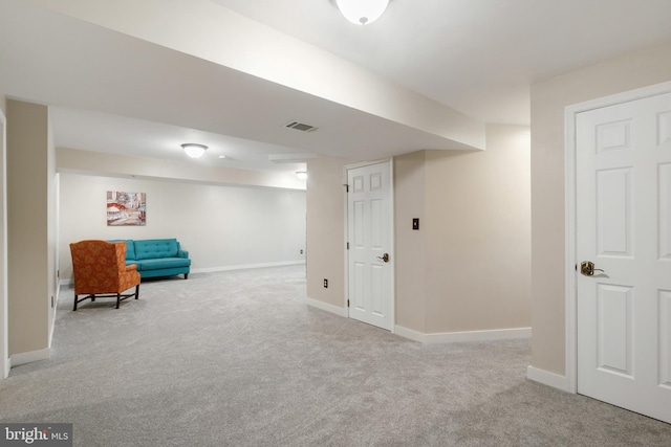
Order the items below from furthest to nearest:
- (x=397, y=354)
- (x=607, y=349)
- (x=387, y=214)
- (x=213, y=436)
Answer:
(x=387, y=214) → (x=397, y=354) → (x=607, y=349) → (x=213, y=436)

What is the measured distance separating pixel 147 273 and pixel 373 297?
5.21 metres

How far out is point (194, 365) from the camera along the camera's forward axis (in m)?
2.92

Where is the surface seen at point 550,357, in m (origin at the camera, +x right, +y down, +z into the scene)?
(1.70, 1.06, 2.56)

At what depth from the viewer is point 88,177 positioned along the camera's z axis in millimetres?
7102

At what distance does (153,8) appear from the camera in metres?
1.53

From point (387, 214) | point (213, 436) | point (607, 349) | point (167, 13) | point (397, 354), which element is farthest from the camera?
point (387, 214)

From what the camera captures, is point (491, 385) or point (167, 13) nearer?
point (167, 13)

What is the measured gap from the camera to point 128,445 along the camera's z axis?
6.04 ft

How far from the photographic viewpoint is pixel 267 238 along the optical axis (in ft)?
32.1

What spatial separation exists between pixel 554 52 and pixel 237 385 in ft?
11.0

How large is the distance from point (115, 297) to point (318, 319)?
373cm

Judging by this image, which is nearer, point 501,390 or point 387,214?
point 501,390

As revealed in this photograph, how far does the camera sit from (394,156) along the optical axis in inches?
154

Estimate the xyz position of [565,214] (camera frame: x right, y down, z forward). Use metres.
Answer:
(1.76, -0.07, 2.48)

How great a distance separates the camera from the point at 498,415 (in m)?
2.14

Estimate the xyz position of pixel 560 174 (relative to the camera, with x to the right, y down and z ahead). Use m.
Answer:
(1.74, -0.38, 2.51)

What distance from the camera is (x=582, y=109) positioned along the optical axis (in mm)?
2410

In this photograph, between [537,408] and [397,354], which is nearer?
[537,408]

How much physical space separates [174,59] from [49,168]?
2747 mm

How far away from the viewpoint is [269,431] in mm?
1966

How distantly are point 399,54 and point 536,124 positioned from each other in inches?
52.2

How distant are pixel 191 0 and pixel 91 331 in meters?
3.92
